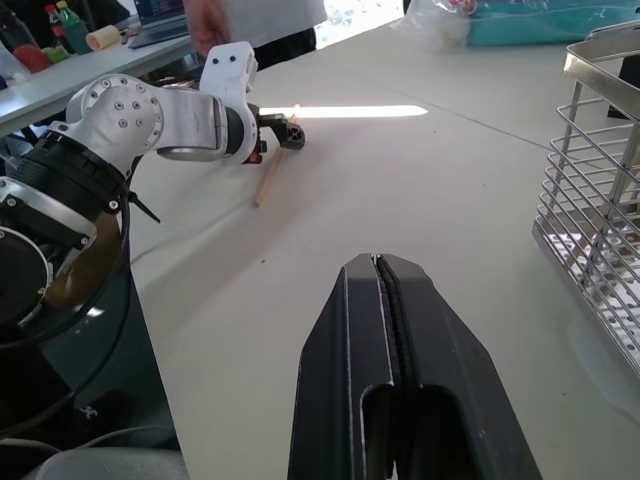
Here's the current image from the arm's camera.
- farther object (point <410, 96> | point <224, 155>): point <410, 96>
- point <249, 203> z distance from camera (cm): 40.6
- distance camera to point <604, 37> (cm): 20.5
